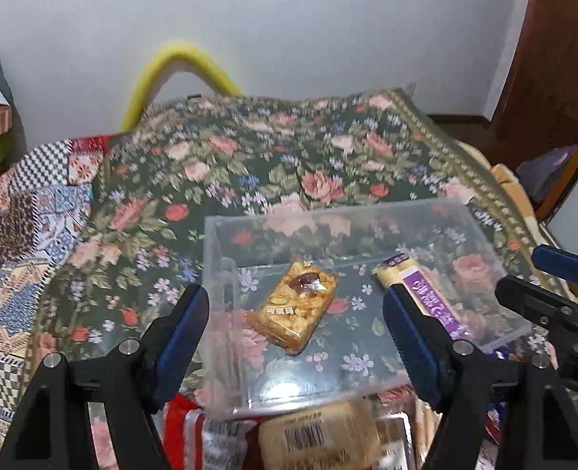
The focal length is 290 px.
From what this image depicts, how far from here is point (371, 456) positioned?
14.3 cm

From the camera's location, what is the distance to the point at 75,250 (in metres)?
0.31

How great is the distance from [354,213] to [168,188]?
234mm

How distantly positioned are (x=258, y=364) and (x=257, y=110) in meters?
0.54

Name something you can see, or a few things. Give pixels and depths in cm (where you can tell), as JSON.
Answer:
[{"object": "red-and-white packet", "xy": [216, 442], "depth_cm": 16.8}, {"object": "orange cake packet", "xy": [295, 307], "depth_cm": 23.7}, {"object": "wooden door", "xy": [568, 48]}, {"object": "floral bedspread", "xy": [250, 162], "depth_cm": 37.9}, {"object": "clear plastic box", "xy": [221, 281]}, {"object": "beige bun packet", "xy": [318, 442], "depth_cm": 15.4}]

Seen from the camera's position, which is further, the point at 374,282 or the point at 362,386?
the point at 374,282

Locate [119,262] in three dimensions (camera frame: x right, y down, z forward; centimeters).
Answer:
(-18.3, 3.3, 27.6)

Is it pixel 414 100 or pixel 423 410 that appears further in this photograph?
pixel 414 100

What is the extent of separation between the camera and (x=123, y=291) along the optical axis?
0.26 meters

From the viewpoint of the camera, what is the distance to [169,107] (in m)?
0.55

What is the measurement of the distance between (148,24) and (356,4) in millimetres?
948

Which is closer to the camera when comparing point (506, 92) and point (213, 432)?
point (213, 432)

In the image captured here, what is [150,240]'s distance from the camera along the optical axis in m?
0.30

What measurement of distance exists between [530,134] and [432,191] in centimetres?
185.0

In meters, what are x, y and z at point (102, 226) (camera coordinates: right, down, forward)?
(-0.247, -0.006, 0.330)

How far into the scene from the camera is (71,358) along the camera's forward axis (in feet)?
0.69

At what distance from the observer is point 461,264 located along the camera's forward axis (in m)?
0.27

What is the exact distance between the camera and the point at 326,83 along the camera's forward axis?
134.7 centimetres
